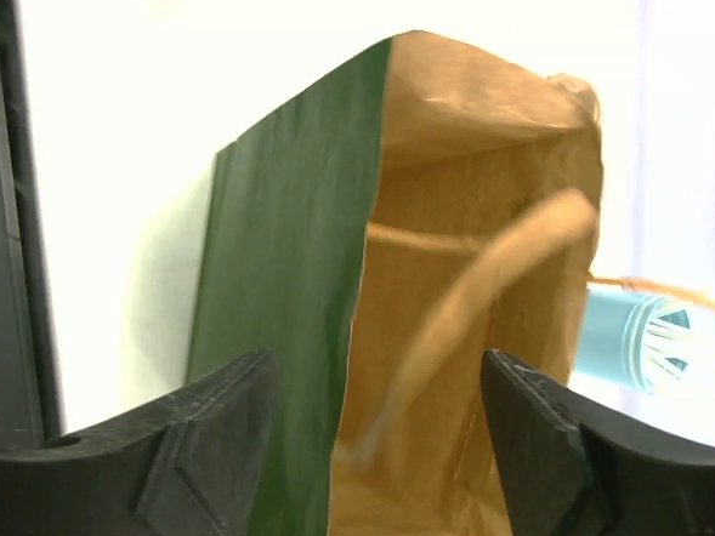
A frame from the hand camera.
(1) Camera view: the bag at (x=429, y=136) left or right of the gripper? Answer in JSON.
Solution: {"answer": "right"}
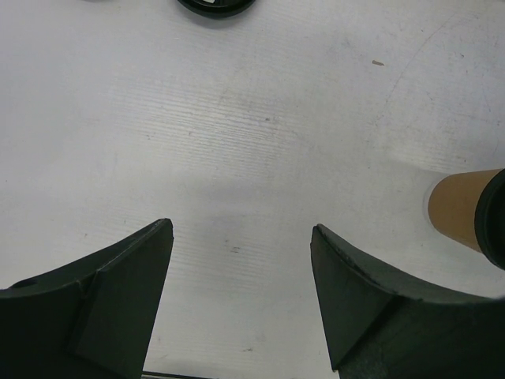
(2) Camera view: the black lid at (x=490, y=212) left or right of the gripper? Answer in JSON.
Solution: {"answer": "right"}
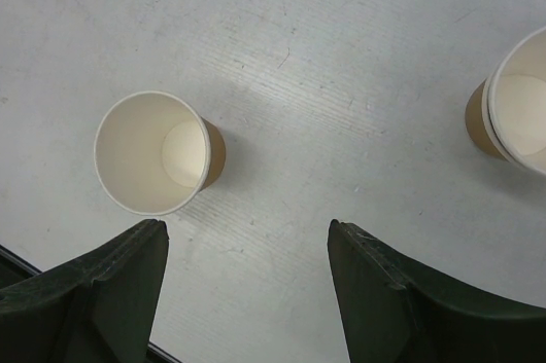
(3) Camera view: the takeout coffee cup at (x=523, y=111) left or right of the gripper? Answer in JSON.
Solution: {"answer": "right"}
